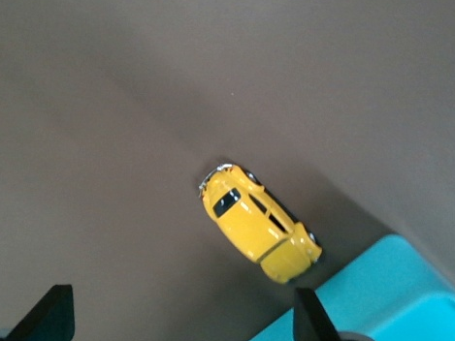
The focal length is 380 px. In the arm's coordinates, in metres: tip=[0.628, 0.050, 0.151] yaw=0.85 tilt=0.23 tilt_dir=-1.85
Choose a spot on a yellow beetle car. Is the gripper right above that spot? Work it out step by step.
Yellow beetle car: at (258, 225)
Going straight down, the gripper lands at: (231, 200)
Gap right in the image ≈ 0.020 m
Gap up in the image ≈ -0.018 m
Image right, in the arm's axes = (cos(yaw), sin(yaw)) = (cos(0.85), sin(0.85)) = (0.660, 0.751)
Image up, in the arm's axes = (-sin(yaw), cos(yaw)) = (-0.751, 0.660)
Move = gap right · image right + gap up · image up = 0.020 · (0.660, 0.751) + (-0.018) · (-0.751, 0.660) = (0.027, 0.003) m
New position = tip + move = (0.628, 0.050) + (0.027, 0.003) = (0.655, 0.053) m
Distance to move = √(0.027² + 0.003²) = 0.027 m
Lined up (within 0.02 m)? 0.027 ≥ 0.02, so no
